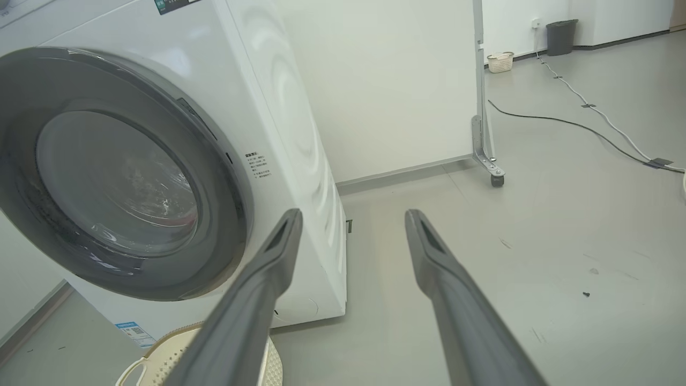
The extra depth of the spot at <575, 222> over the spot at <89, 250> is 21.5 cm.
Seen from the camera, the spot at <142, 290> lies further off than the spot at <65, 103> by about 15.2 cm.
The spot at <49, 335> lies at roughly 92.4 cm from the camera.
